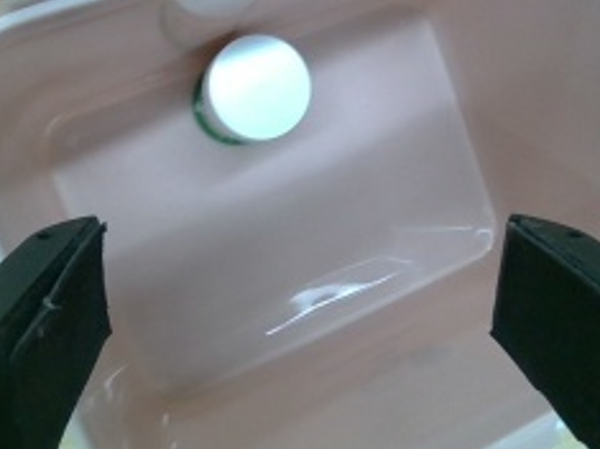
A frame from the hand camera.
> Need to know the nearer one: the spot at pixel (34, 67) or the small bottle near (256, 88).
Pretty sure it's the spot at pixel (34, 67).
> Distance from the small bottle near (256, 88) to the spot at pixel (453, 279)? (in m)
My estimate is 0.157 meters.
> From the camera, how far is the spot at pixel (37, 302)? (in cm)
Around 7.2 centimeters.
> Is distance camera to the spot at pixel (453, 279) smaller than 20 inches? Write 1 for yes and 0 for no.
1
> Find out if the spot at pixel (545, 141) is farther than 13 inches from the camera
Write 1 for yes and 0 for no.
0
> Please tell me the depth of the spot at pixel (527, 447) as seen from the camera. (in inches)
It's about 6.8 inches away.
